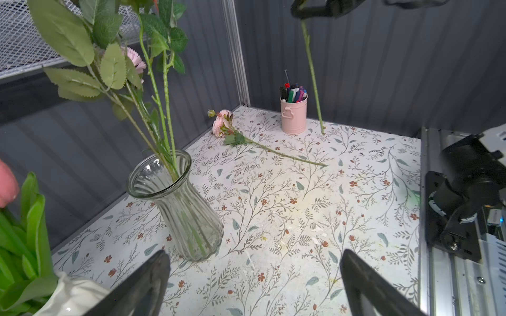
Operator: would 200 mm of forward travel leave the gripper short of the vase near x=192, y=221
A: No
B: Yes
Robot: A
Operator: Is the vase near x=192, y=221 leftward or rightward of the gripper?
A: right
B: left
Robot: B
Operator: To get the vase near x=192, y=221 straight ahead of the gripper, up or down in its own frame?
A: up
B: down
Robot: B
